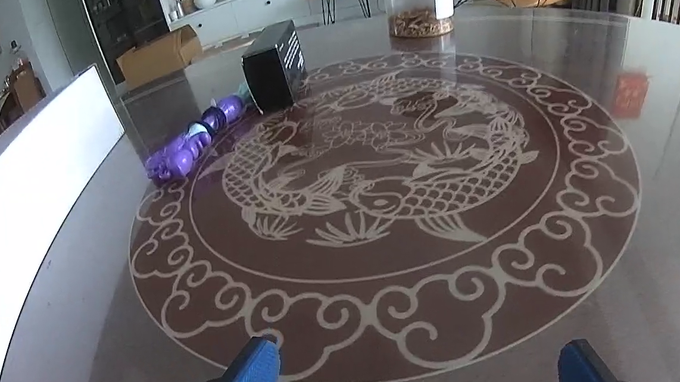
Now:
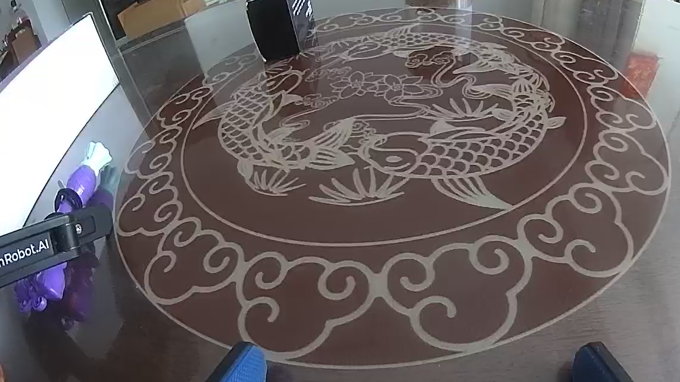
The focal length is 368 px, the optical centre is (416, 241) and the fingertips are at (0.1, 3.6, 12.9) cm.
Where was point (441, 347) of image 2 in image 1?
[424, 366]
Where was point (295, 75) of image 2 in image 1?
[290, 126]
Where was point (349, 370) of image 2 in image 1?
out of view
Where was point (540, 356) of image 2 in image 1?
[514, 369]
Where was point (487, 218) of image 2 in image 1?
[464, 251]
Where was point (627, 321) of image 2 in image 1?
[597, 333]
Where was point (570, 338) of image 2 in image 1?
[541, 353]
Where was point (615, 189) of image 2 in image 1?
[585, 214]
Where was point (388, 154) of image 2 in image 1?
[376, 198]
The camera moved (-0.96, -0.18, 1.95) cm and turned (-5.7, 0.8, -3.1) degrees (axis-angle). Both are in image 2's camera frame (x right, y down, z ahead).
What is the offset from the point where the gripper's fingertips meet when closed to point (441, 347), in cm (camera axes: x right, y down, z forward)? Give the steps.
Same point in image 1: (424, 366)
Lens distortion: small
Corrected for the turn = (424, 366) rotated by (5.7, -0.8, 3.1) degrees = (413, 326)
Shift in x = 413 - 441 = -28 px
Pixels from centre = 413 - 416 = -3 px
Depth = (focal length · move right - pixels from centre · move ahead) / shift = (368 · (-0.96) - (-3) · 1.95) / (-28) = (-353.28 - (-5.85)) / (-28) = -347.43 / (-28) = 12.4 cm
Right of the camera = (x - centre x) · depth / focal length = (441 - 416) · 12.4 / 368 = 0.8 cm
Down from the camera = (y - centre y) · depth / focal length = (347 - 241) · 12.4 / 368 = 3.6 cm
Offset = (right, down, depth) - fingertips = (0.8, 3.6, 12.4) - (0.1, 3.6, 12.9) = (0.7, 0.0, -0.5) cm
Is that point where the fingertips would close? yes
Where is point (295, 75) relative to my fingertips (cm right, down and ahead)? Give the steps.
Same point in image 1: (290, 126)
Lens distortion: too large to triangulate
Estimated depth ≈ 24.2 cm
Right of the camera ≈ -9.0 cm
Down from the camera ≈ -12.3 cm
Offset = (right, down, depth) - fingertips = (-9.0, -12.3, 24.2) - (0.1, 3.6, 12.9) = (-9.1, -15.9, 11.3) cm
Is that point where the fingertips would close? no
